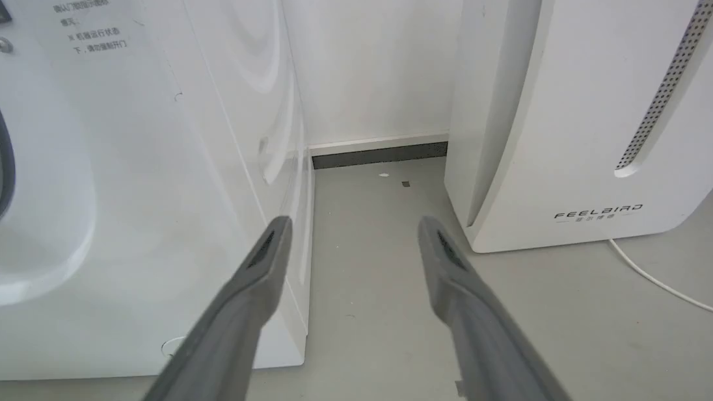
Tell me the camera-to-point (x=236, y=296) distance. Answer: Roughly 75 mm
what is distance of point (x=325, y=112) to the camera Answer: Roughly 767 mm
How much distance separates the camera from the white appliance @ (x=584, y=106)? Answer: Roughly 384 mm
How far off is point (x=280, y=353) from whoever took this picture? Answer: Roughly 417 mm
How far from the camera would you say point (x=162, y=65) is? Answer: Roughly 175 mm
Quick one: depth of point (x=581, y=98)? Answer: Roughly 377 mm
